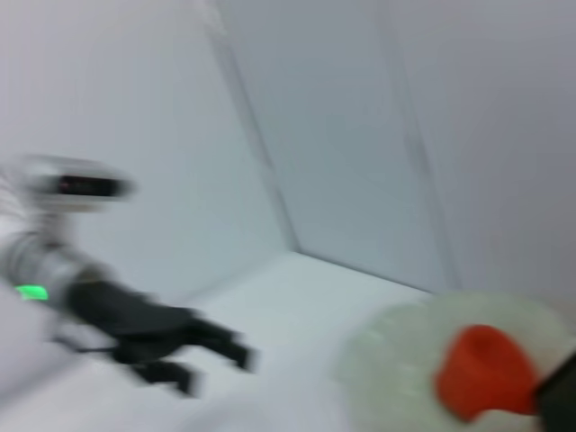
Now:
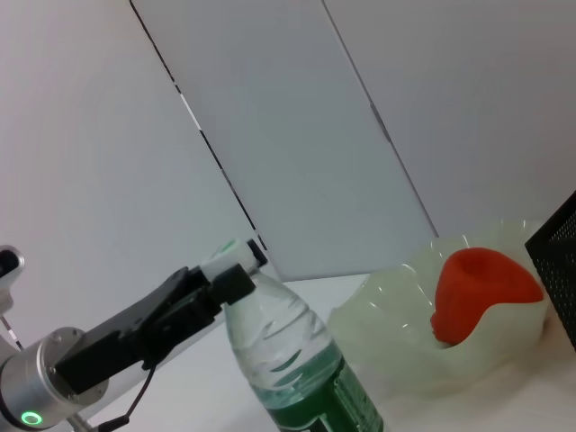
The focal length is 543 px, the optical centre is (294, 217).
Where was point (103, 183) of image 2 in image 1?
[117, 118]
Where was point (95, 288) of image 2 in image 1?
[94, 219]
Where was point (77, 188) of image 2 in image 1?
[91, 120]
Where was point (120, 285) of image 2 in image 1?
[118, 220]
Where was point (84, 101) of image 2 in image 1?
[110, 30]
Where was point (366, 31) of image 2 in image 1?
[409, 65]
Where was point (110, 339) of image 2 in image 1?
moved
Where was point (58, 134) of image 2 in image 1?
[80, 61]
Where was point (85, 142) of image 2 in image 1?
[105, 74]
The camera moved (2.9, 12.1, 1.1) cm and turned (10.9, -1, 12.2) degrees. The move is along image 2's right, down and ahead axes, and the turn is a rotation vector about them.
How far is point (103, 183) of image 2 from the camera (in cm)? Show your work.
In image 1: (117, 118)
Lens distortion: small
Without the rotation = (117, 118) rotated by (-10.9, 1, -12.2) degrees = (123, 260)
Shift in y = 260 - 183 = 77 px
Pixels from centre = 260 - 217 = 43 px
Depth = (focal length * move down - pixels from centre * move ahead) / shift = (543 * 12.1 - 43 * 1.1) / 77 = (6570.3 - 47.3) / 77 = 6523 / 77 = 84.7 cm
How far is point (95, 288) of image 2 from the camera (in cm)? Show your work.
In image 1: (94, 219)
Lens distortion: small
Without the rotation = (94, 219) rotated by (-10.9, 1, -12.2) degrees = (116, 365)
Shift in y = 365 - 288 = 77 px
Pixels from centre = 365 - 217 = 148 px
Depth = (focal length * move down - pixels from centre * move ahead) / shift = (543 * 12.1 - 148 * 1.1) / 77 = (6570.3 - 162.8) / 77 = 6407.5 / 77 = 83.2 cm
